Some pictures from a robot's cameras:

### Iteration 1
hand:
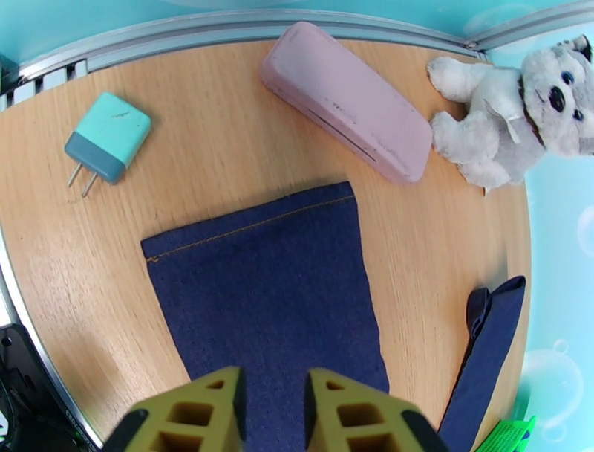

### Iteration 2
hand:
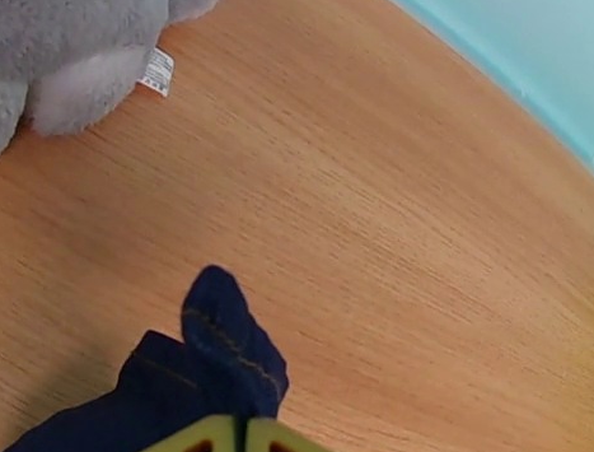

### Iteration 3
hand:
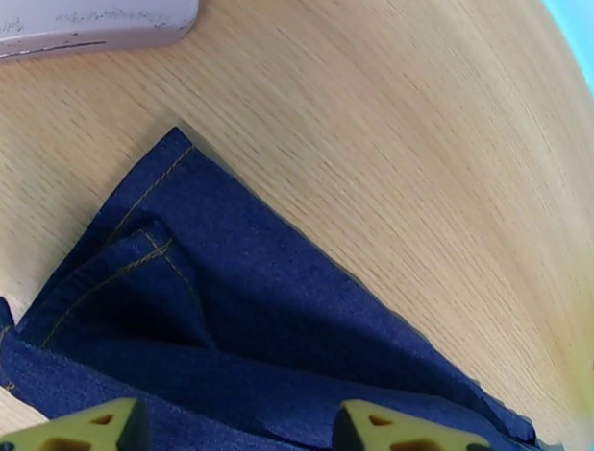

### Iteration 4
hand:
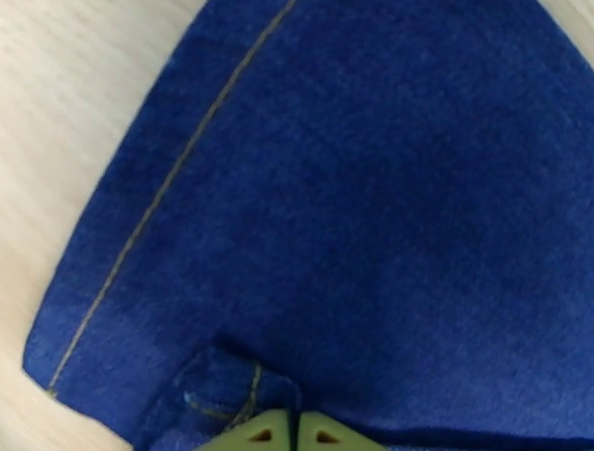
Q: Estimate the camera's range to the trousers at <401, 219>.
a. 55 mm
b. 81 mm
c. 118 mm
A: b. 81 mm
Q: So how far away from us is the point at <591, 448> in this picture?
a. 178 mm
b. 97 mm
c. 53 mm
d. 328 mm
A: b. 97 mm
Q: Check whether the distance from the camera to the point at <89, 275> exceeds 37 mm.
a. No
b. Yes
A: b. Yes
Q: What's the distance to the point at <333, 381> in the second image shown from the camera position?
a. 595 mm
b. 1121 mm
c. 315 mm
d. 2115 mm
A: c. 315 mm
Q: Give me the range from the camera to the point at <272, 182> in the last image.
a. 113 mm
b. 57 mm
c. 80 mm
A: c. 80 mm
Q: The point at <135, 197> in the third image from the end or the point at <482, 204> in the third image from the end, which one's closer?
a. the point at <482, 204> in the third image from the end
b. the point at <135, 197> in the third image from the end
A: b. the point at <135, 197> in the third image from the end
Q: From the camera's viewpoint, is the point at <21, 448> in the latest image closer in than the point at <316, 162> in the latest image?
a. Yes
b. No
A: b. No
